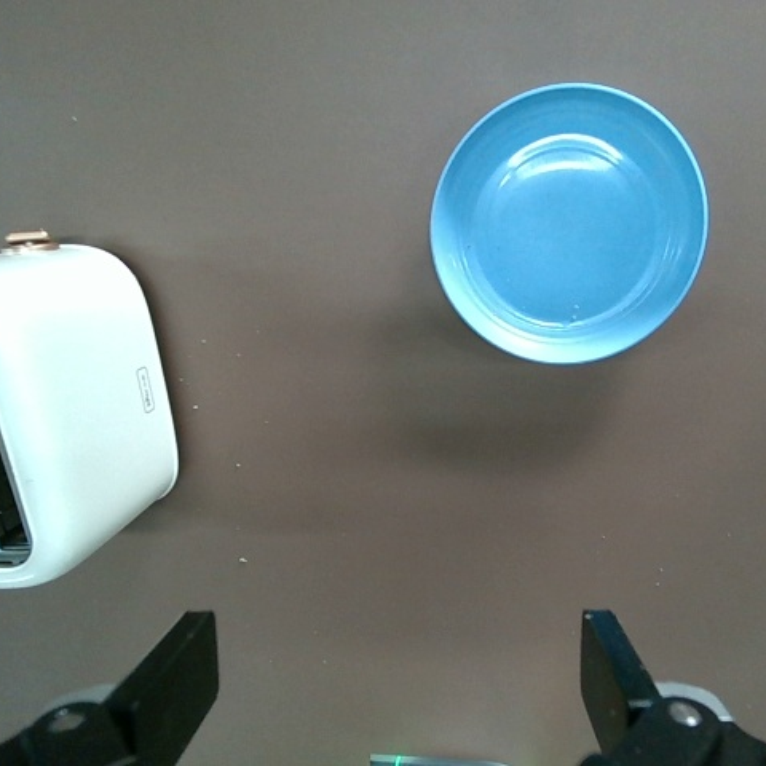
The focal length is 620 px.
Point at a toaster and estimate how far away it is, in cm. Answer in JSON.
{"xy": [47, 399], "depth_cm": 40.0}
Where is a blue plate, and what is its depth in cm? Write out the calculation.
Location: (572, 208)
Endpoints: (569, 85), (569, 363)
Apparent size = 363 - 85 = 278 px
Physical size: about 19.7 cm
Distance from the camera = focal length * physical size / apparent size = 620 * 19.7 / 278 = 43.9 cm
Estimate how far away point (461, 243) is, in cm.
47.3
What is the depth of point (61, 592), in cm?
63.6
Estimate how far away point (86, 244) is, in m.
0.515
